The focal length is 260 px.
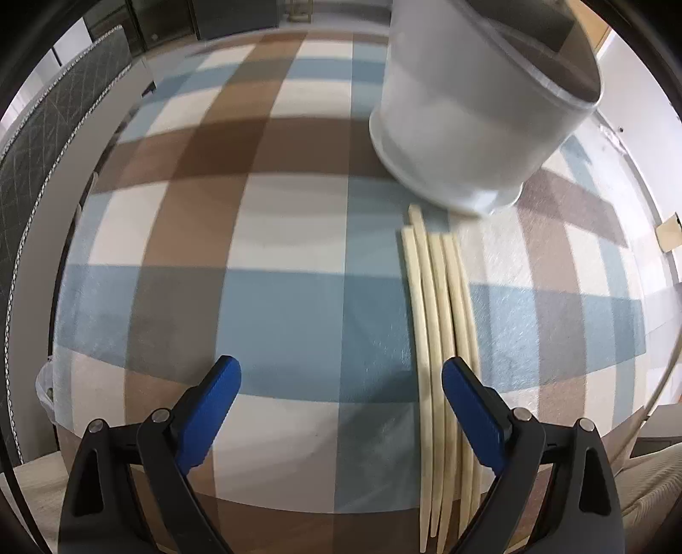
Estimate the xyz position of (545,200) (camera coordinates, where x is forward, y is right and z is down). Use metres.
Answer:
(0.164, 0.176, -0.078)

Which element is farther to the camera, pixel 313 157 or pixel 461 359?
pixel 313 157

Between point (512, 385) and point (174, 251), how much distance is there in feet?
0.697

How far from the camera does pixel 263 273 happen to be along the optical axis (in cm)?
13.0

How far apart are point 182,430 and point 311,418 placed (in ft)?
0.213

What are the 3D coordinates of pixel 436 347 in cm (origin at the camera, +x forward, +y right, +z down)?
(12.3, 4.8, 2.8)

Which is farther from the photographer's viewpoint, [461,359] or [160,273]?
[160,273]

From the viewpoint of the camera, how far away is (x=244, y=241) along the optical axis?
0.135m

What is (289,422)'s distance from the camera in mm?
112

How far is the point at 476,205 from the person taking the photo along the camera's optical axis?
0.131 meters

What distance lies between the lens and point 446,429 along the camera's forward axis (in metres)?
0.112

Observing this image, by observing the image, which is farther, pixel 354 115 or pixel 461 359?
pixel 354 115

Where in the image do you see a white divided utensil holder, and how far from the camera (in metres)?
[478, 115], 0.077 metres

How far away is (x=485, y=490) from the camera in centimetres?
10.3

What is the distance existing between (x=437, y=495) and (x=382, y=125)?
0.682 feet

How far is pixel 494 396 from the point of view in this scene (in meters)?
0.077

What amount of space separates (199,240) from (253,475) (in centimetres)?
13.0

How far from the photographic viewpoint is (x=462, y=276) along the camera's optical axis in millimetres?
135
